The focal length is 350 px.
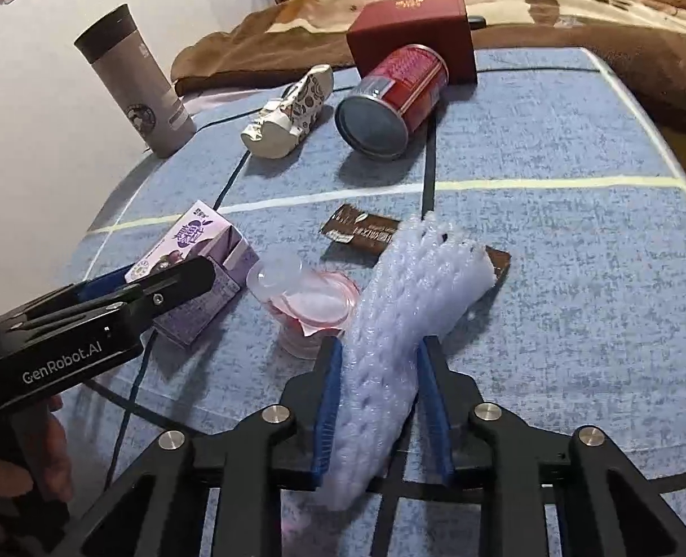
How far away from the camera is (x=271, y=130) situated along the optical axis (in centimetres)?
23.1

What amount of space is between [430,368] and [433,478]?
46 mm

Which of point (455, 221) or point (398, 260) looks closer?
point (398, 260)

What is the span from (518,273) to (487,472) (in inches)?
3.88

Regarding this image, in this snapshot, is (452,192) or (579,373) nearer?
(579,373)

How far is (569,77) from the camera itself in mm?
204

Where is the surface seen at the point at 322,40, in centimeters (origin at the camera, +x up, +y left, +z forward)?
(46.5, 5.1, 56.9)

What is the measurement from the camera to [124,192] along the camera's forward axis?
1.183 feet

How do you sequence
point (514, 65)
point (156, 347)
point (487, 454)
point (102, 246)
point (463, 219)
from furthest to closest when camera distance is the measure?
point (102, 246) > point (514, 65) > point (156, 347) > point (463, 219) > point (487, 454)

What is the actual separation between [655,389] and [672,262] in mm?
63

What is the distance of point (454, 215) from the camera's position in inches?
6.62

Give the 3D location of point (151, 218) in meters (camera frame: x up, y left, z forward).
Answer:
(0.053, 0.179, 0.285)

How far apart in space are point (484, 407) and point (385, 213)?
128 mm

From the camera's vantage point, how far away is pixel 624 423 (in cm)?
8.7

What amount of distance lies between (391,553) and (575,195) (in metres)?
0.18

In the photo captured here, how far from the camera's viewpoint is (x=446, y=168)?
0.621 feet

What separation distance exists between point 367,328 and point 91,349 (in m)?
0.10

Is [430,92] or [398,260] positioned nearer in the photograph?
[398,260]

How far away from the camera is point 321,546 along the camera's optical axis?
0.340ft

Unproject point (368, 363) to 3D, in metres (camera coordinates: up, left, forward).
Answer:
(-0.029, -0.008, 0.118)

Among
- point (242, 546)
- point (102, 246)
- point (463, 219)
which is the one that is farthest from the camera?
point (102, 246)

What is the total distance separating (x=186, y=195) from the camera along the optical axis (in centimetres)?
28.2

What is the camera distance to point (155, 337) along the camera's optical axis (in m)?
0.20
